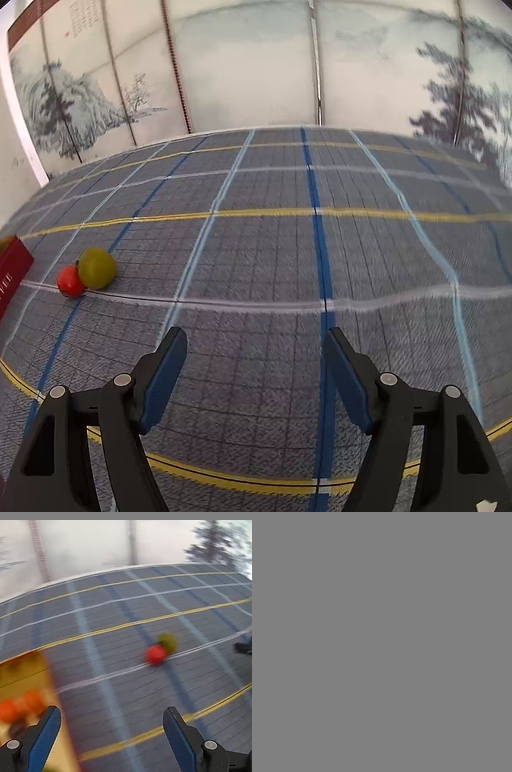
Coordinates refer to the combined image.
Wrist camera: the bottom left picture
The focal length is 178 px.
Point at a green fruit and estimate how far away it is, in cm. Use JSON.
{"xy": [167, 642], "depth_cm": 26.6}
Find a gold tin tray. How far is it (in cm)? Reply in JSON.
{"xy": [64, 754], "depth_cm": 19.1}
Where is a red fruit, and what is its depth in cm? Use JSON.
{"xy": [155, 655], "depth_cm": 25.8}
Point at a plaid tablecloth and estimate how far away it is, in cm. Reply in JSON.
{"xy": [110, 697], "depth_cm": 24.3}
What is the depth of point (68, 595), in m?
0.48
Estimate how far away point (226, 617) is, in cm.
34.9
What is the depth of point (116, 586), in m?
0.49
